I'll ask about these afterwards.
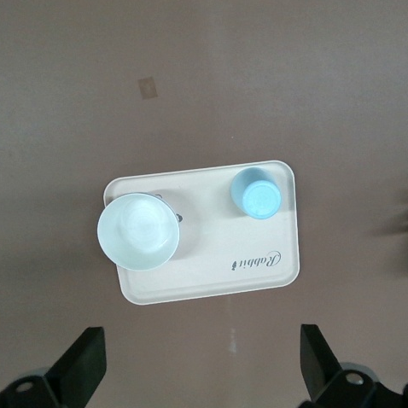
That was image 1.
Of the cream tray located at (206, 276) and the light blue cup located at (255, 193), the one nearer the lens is the light blue cup.
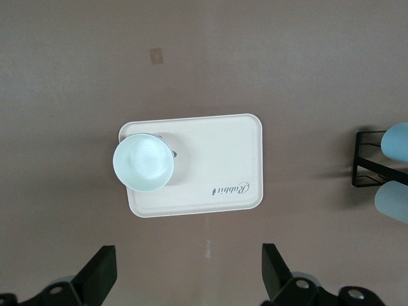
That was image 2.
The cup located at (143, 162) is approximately 5 inches in width.
